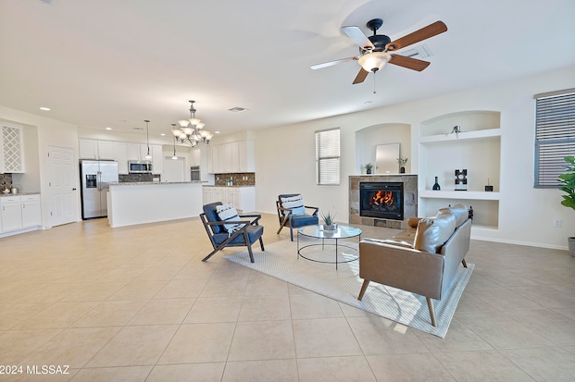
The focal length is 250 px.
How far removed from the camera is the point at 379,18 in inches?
96.6

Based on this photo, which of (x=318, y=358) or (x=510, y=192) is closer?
(x=318, y=358)

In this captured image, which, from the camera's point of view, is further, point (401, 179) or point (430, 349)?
point (401, 179)

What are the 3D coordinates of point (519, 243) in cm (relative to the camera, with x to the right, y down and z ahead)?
(390, 89, 425)

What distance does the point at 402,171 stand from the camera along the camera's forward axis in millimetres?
5590

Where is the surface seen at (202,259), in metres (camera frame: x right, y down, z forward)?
(-1.27, 1.02, 3.73)

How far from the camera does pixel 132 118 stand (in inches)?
250

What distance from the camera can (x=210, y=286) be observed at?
2.82 m

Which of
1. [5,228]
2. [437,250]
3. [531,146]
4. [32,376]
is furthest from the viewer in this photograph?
[5,228]

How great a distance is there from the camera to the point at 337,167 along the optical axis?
21.5 ft

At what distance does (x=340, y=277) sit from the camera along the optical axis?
2.98 meters

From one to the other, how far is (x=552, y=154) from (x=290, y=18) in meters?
4.53

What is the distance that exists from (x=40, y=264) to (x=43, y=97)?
10.2 ft

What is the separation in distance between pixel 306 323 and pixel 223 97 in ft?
13.6

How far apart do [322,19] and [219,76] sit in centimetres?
188

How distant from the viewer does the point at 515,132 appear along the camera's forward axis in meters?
4.22

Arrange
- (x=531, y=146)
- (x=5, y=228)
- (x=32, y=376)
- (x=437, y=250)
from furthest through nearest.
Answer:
1. (x=5, y=228)
2. (x=531, y=146)
3. (x=437, y=250)
4. (x=32, y=376)

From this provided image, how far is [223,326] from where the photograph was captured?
2.06 m

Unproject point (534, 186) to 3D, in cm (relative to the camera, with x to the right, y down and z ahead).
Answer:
(400, -7, 410)

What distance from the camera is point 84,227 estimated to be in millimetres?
6127

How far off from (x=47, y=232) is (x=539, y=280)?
8684 mm

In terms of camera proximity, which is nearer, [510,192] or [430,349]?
[430,349]

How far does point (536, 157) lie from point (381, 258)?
3.83 meters
